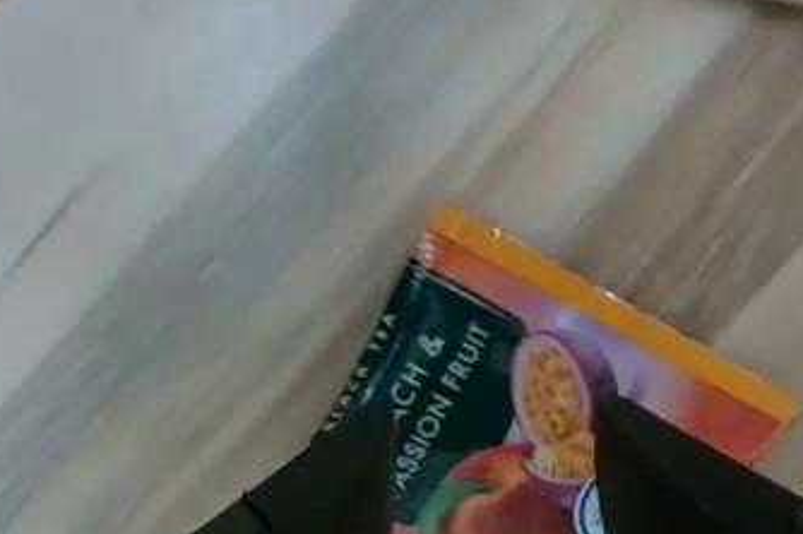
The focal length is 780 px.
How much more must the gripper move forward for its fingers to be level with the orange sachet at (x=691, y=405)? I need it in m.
Depth-wise, along the approach, the orange sachet at (x=691, y=405) lies in front of the fingers by 0.032 m.
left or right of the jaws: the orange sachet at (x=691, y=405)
To bring the tool in line with the orange sachet at (x=691, y=405), nudge it right.
